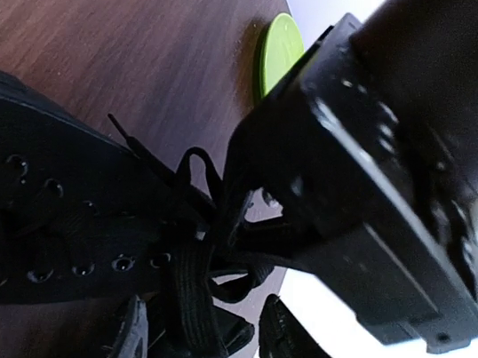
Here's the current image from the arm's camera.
If this photo were flipped horizontally, which side would the shoe at (32, 210) be on, left or right? Right.
If you covered the half of the photo that does show the shoe at (32, 210), which half would stay visible, left or right? Right.
